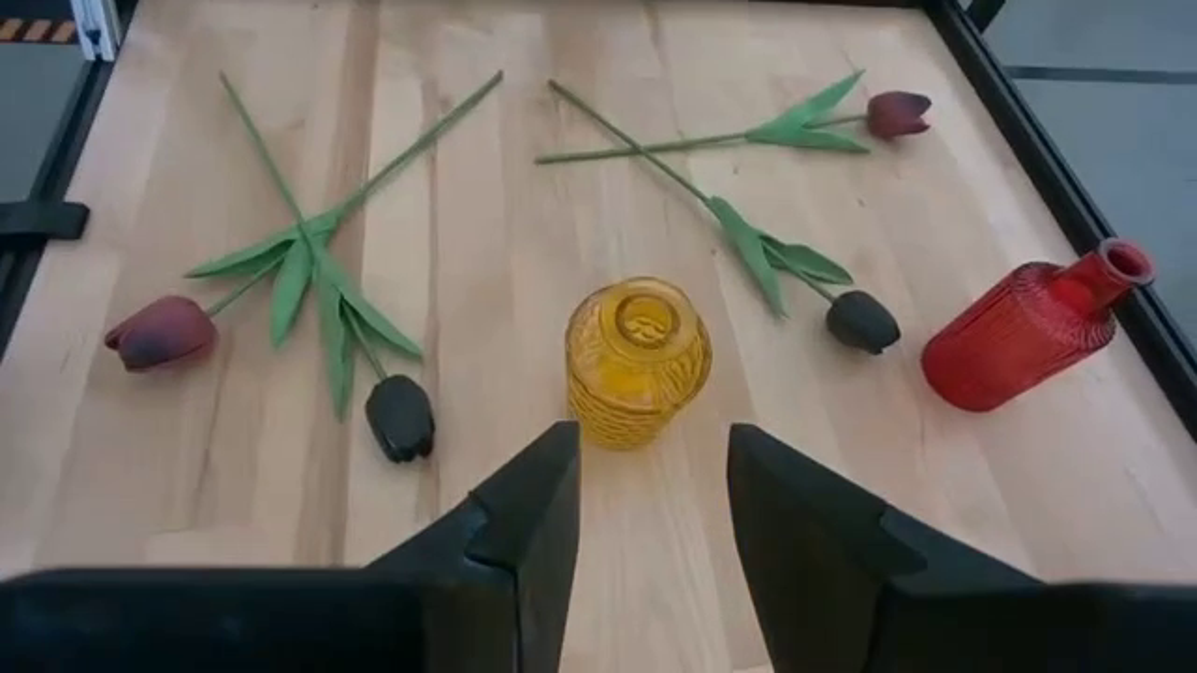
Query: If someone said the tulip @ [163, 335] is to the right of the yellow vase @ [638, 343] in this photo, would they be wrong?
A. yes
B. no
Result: A
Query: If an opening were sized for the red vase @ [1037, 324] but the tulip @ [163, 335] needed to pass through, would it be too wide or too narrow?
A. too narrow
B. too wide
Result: B
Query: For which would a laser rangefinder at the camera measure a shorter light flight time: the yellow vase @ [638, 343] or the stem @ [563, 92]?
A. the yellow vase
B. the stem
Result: A
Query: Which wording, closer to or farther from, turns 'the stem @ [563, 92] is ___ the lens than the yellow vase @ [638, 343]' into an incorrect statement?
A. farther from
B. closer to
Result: B
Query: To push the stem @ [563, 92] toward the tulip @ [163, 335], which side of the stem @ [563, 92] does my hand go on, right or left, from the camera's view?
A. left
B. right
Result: B
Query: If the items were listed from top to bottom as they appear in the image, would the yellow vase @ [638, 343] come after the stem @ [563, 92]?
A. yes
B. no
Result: A
